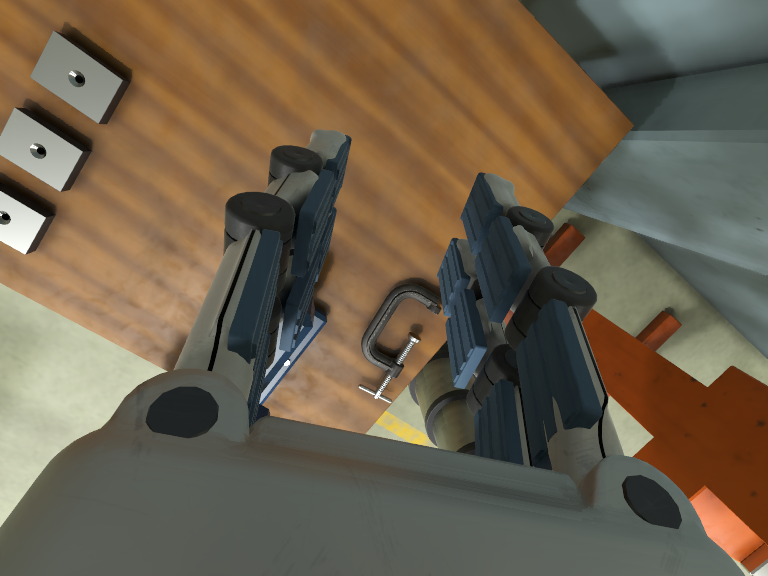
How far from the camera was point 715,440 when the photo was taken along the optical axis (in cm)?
75.6

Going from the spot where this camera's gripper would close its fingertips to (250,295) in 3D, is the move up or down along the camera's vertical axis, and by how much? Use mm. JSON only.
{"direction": "down", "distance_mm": 19}

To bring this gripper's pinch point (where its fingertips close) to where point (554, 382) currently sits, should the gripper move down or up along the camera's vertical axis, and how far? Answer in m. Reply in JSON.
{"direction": "down", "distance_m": 0.036}

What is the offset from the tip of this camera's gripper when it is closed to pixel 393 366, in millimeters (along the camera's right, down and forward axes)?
(10, 139, 507)

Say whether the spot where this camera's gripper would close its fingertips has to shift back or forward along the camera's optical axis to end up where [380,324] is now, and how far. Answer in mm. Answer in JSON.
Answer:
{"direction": "forward", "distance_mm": 485}

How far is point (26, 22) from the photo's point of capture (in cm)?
47.9

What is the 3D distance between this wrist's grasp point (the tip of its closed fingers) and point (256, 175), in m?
0.467

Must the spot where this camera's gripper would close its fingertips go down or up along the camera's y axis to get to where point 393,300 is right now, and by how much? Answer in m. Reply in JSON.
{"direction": "down", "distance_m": 0.036}

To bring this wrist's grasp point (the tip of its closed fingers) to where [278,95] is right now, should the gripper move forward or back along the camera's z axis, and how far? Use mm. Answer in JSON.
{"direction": "forward", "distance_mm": 384}

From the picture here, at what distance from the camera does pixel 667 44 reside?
634 mm

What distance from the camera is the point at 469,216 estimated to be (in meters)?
0.153

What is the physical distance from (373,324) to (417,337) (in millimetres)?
72

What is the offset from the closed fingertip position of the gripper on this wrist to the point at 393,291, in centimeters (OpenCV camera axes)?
(0.9, 2.3, 47.7)

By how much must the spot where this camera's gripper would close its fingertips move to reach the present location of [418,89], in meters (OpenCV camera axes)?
(0.040, -0.239, 0.399)

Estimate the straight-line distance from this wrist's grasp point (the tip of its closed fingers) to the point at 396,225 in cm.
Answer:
46.3

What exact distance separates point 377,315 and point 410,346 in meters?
0.072

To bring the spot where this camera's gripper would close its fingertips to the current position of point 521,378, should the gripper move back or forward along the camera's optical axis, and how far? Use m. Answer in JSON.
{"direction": "back", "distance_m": 0.051}

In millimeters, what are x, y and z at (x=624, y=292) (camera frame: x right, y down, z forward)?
(950, 18, 1672)

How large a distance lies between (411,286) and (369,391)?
186 millimetres

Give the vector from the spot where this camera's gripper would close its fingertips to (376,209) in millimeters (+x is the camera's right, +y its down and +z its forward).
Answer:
(-15, -93, 446)
